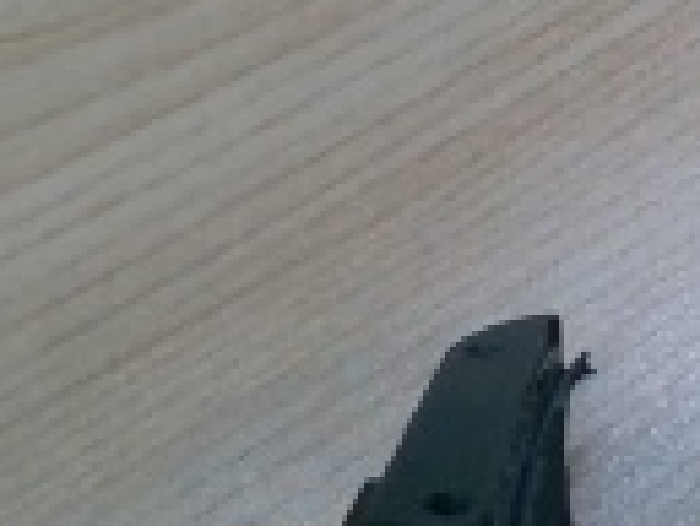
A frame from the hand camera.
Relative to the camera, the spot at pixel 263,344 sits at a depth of 120 mm.
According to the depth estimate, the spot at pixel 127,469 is 118 mm from the camera.
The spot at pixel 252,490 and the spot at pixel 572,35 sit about 58 mm from each other.
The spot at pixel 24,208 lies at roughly 131 mm from the camera.
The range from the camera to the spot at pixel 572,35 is 128 mm.
